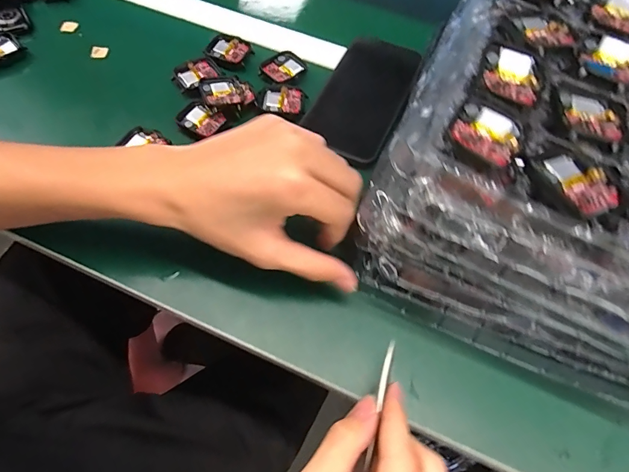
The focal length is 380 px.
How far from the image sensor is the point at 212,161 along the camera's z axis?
0.24m

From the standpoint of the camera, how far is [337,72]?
1.295 ft

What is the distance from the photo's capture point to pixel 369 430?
8.61 inches

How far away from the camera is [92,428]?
14.36 inches

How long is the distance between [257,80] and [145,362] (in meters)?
0.53

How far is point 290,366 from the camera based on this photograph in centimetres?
26.2

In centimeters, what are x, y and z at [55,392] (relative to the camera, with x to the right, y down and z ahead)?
(-28.3, 17.0, 39.1)

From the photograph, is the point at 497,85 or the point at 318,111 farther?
the point at 318,111

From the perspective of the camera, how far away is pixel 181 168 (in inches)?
9.33

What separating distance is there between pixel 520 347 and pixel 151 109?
1.460 ft

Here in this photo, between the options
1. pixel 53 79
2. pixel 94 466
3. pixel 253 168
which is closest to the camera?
pixel 253 168

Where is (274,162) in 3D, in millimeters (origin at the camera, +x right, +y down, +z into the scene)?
(-24, -42, 221)

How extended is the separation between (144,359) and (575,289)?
67.1cm

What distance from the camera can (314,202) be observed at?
225mm

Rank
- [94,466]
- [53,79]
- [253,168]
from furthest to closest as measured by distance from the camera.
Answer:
[53,79] → [94,466] → [253,168]

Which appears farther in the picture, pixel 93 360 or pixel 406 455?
pixel 93 360

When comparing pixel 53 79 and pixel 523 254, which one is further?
pixel 53 79

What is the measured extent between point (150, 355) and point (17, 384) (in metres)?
0.32

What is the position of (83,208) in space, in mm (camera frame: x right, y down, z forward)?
(-150, -18, 239)

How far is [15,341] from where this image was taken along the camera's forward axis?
1.233 ft

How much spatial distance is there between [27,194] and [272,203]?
0.16 meters

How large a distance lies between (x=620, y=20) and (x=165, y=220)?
0.33 m

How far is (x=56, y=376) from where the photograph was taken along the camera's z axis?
0.40 meters
